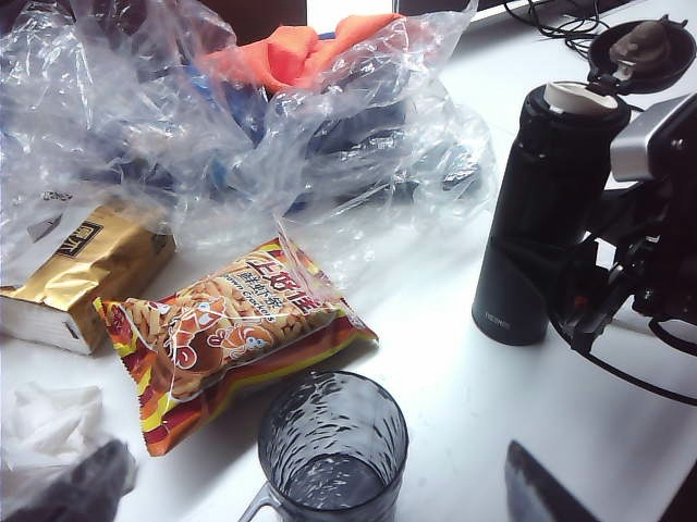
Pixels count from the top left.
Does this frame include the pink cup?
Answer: no
What's the camera depth reading for the thermos? Give it in m.
Answer: ~0.320m
What distance is the cup at (x=333, y=446) from the robot's fingertips? Give it in m.
Answer: ~0.238m
